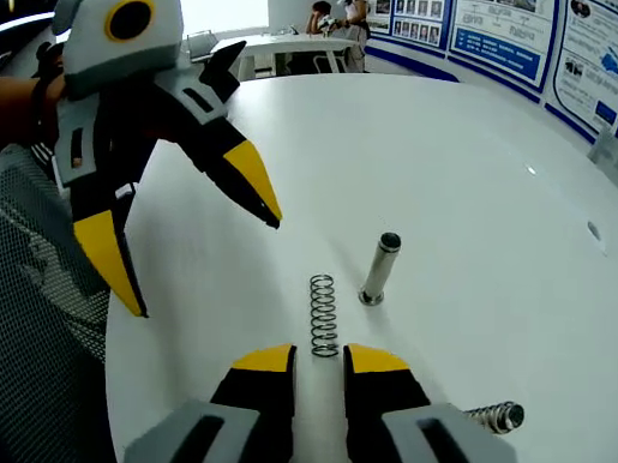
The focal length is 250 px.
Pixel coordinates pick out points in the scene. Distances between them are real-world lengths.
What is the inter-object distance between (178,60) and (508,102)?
1053mm

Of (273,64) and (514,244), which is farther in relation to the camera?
(273,64)

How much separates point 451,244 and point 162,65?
0.255 metres

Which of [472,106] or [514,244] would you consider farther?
[472,106]

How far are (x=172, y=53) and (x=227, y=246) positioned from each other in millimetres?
148

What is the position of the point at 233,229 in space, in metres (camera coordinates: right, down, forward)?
(-0.063, -0.001, 0.205)

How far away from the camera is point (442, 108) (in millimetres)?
441

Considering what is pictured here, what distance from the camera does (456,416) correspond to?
0.140 feet

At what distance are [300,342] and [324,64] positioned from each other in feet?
7.568

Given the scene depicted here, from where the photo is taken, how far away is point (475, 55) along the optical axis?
1575 millimetres

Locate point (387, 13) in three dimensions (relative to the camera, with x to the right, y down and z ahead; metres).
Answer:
(1.048, -3.066, 2.446)

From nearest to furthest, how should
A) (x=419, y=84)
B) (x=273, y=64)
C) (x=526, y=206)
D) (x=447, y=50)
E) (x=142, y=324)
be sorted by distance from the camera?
(x=142, y=324), (x=526, y=206), (x=419, y=84), (x=447, y=50), (x=273, y=64)

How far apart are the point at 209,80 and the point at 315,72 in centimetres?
201.1

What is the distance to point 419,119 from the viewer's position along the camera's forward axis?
379 millimetres

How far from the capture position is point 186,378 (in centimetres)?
12.2

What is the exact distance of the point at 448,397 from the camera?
110mm

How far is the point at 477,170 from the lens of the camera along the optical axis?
0.272 m

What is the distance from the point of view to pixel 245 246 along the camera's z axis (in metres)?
0.193

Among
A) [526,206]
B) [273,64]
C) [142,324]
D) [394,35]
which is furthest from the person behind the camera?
[273,64]

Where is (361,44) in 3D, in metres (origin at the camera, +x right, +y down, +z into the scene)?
(0.474, -1.758, 1.876)

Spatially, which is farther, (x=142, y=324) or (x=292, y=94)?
(x=292, y=94)

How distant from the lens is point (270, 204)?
0.127 meters

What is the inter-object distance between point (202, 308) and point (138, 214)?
5.66 inches
